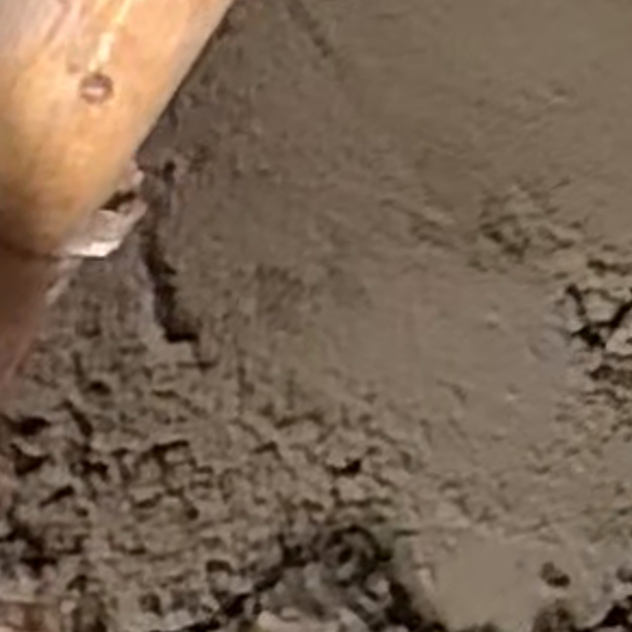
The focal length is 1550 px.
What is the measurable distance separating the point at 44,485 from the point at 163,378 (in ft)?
0.20

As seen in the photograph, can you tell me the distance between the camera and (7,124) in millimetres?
344

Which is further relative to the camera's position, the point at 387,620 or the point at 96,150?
the point at 387,620

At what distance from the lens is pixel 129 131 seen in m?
0.34

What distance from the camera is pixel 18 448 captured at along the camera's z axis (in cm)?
61.1

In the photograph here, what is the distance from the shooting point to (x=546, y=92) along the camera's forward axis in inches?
26.04

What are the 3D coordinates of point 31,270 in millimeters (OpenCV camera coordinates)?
(-66, -11, 370)

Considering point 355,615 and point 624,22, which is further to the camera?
point 624,22

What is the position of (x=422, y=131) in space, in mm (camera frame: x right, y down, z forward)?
(46, -80, 663)

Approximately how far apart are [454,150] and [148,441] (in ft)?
0.58

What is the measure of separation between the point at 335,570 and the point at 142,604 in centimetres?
7.1

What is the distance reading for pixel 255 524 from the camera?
599 millimetres

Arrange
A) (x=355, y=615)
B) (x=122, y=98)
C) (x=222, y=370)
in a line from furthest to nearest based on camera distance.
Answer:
(x=222, y=370), (x=355, y=615), (x=122, y=98)

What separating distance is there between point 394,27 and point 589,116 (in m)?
0.10

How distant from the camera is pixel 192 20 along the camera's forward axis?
32.4 centimetres

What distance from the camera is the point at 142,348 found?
0.62 m

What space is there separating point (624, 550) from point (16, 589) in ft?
0.74

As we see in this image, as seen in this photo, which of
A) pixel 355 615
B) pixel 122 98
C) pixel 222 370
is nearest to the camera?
pixel 122 98

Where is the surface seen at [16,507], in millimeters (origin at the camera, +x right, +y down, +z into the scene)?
(-112, 71, 600)

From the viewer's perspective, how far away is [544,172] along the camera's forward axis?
25.40 inches

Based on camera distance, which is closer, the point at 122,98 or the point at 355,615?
the point at 122,98

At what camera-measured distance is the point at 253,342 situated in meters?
0.62

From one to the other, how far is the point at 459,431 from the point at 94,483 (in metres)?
0.14
